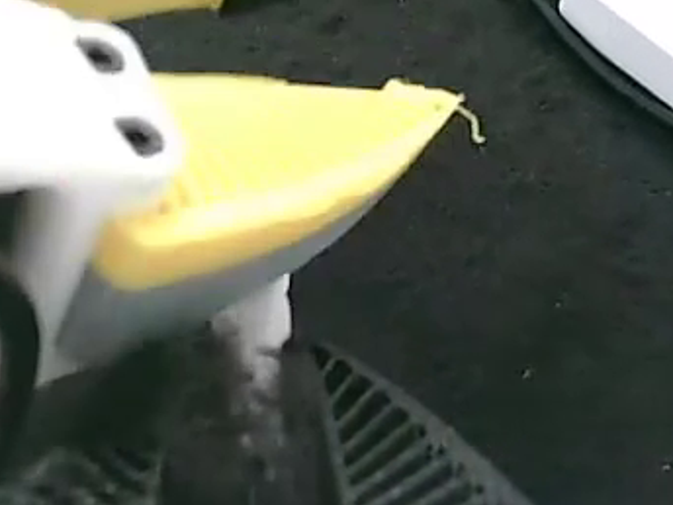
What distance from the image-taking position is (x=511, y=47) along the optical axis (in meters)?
0.216

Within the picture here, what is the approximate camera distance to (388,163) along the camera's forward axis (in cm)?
11.3

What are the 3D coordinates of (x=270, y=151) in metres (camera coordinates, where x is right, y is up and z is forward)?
(-0.007, 0.011, 0.101)

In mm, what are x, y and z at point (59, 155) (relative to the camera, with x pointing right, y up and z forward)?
(-24, 8, 75)

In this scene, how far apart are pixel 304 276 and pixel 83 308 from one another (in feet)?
0.372

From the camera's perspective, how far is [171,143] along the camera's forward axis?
85 mm

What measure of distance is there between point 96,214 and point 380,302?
12.5 centimetres

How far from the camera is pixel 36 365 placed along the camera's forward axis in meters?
0.087

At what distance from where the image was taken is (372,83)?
0.212 m

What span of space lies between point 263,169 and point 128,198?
0.80 inches

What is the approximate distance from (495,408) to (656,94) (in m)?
0.084

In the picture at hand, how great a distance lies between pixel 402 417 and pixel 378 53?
12.1 cm

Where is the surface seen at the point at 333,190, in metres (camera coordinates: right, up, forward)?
(0.000, 0.007, 0.103)

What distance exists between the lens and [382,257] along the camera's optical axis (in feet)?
0.665

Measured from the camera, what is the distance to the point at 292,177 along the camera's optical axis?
0.100m

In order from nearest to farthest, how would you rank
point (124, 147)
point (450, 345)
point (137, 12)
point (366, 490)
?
1. point (124, 147)
2. point (366, 490)
3. point (137, 12)
4. point (450, 345)

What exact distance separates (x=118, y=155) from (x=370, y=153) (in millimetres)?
40

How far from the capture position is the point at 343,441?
0.110 metres

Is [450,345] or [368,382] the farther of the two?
[450,345]

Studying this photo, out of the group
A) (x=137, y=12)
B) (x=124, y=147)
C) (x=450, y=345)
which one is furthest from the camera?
(x=450, y=345)

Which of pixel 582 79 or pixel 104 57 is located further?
pixel 582 79

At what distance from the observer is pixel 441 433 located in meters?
0.110

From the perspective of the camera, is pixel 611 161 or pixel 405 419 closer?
pixel 405 419
